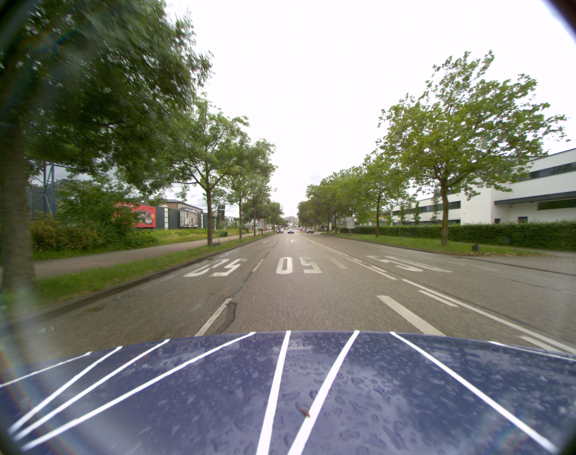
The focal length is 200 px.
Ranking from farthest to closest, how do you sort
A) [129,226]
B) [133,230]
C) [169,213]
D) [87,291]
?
[169,213]
[133,230]
[129,226]
[87,291]

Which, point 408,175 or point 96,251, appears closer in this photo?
point 96,251

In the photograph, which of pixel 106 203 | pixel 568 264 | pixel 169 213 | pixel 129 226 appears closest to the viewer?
pixel 568 264

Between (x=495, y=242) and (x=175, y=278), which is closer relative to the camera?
(x=175, y=278)

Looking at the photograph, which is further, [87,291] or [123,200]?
[123,200]

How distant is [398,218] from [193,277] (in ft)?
198

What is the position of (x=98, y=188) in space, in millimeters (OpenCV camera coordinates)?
(-12573, -2710, 13357)

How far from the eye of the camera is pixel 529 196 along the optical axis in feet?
83.7

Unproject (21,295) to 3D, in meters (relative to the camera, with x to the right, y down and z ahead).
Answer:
(-5.43, 1.34, 4.10)

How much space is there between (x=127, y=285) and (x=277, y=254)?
25.7ft

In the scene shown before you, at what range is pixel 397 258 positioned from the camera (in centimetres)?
1091

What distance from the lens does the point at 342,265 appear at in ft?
29.0

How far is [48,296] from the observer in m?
4.46

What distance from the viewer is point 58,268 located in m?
8.24

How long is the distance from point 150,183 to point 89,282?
3.82 m

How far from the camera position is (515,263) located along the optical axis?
9563mm

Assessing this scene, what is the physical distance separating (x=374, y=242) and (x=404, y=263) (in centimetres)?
1364

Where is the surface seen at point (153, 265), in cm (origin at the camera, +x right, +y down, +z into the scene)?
(-561, 146, 840)

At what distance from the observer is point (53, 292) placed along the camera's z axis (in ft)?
15.2

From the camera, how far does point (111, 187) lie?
1512cm

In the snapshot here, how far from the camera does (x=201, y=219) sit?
51016 mm

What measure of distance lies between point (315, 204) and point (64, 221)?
37.3m

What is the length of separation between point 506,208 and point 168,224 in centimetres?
5226
